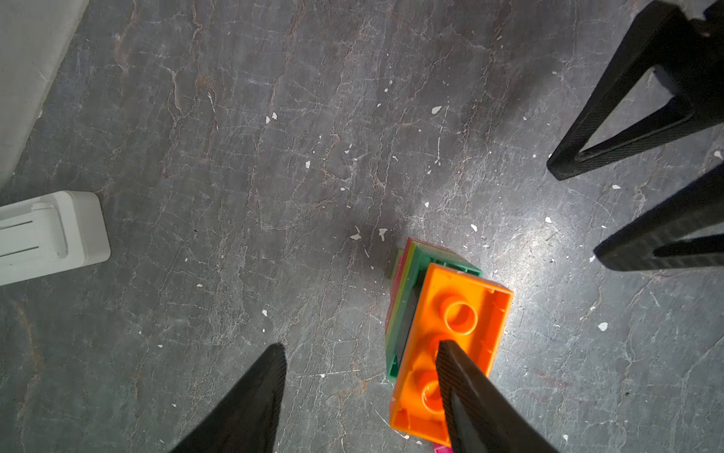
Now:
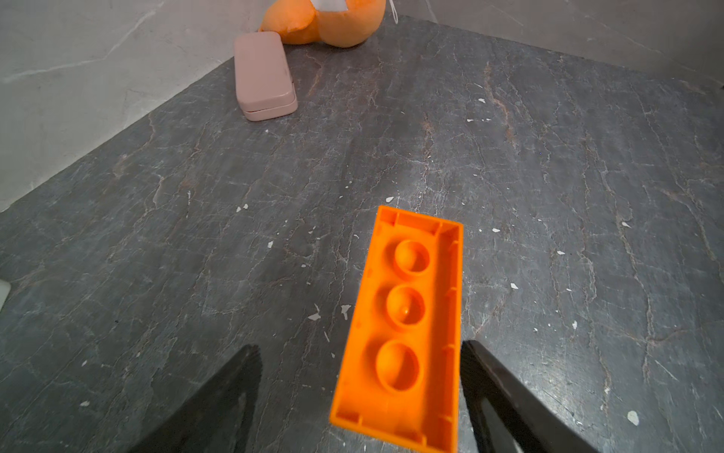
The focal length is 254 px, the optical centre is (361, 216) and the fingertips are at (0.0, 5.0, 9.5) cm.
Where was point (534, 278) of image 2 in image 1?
[572, 213]
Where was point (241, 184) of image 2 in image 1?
[263, 84]
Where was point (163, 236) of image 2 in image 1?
[202, 151]
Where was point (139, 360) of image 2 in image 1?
[224, 260]
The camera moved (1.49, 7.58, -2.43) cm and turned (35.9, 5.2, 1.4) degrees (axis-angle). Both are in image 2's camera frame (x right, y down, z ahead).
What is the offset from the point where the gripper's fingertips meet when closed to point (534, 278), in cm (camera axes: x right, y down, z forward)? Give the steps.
In image 1: (572, 213)
Lens distortion: small
With the camera's turn undone = (572, 213) rotated by (-35.9, -5.2, -1.4) degrees = (575, 382)
Shift in y = 382 − 278 = 104 px
Pixels from centre = 382 − 216 = 166 px
Depth = (focal length × move down − pixels from centre × move ahead) ÷ shift = (254 × 7.58 − 166 × (-2.43)) ÷ 104 = (1925.32 − (-403.38)) ÷ 104 = 2328.7 ÷ 104 = 22.4 cm
Right of the camera ≈ 15.3 cm
Down from the camera ≈ 5.1 cm
From the fingertips = (right, down, depth) − fingertips = (15.3, 5.1, 22.4) − (0.0, 5.0, 9.5) = (15.3, 0.1, 12.9) cm
Between the fingers? no
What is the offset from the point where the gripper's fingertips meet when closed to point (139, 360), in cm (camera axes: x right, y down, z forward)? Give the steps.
In image 1: (224, 260)
Lens distortion: small
With the camera's turn undone = (224, 260) rotated by (-35.9, -5.2, -1.4) degrees = (126, 497)
Shift in y = 497 − 360 = 137 px
Pixels from centre = 497 − 216 = 281 px
Depth = (focal length × move down − pixels from centre × move ahead) ÷ shift = (254 × 7.58 − 281 × (-2.43)) ÷ 137 = (1925.32 − (-682.83)) ÷ 137 = 2608.15 ÷ 137 = 19.0 cm
Right of the camera ≈ -16.7 cm
Down from the camera ≈ 10.1 cm
From the fingertips = (right, down, depth) − fingertips = (-16.7, 10.1, 19.0) − (0.0, 5.0, 9.5) = (-16.7, 5.1, 9.5) cm
Between the fingers? no
